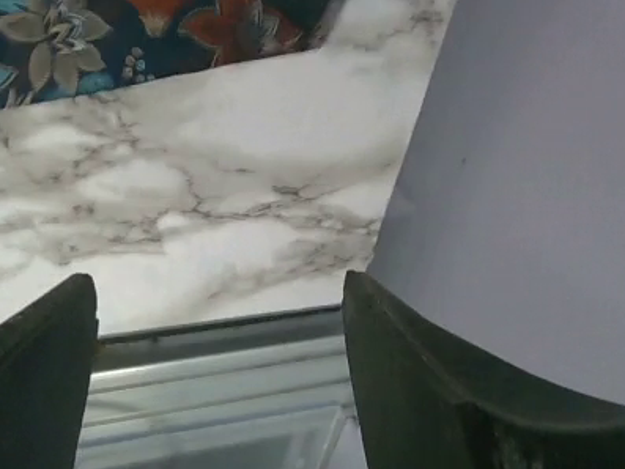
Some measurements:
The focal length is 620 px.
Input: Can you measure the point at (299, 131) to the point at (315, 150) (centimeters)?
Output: 1.4 cm
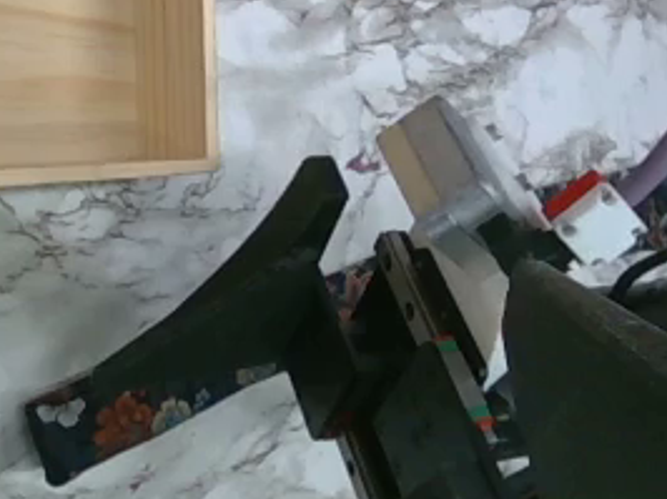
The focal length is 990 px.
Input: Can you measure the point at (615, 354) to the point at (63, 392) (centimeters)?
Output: 32.7 cm
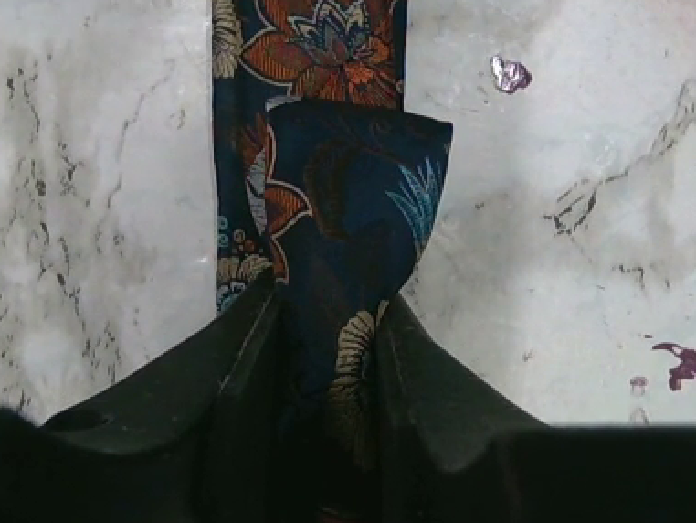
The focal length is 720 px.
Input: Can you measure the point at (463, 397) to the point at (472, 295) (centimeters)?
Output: 7.6 cm
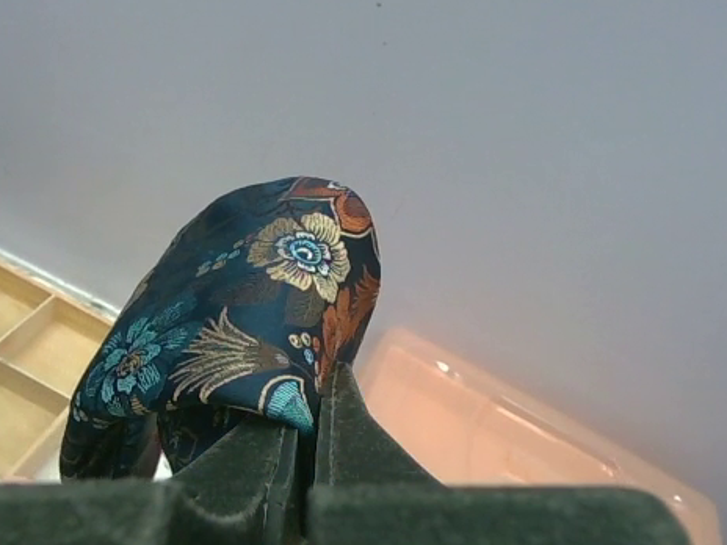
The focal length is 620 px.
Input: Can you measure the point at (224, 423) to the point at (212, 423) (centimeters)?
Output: 0.3 cm
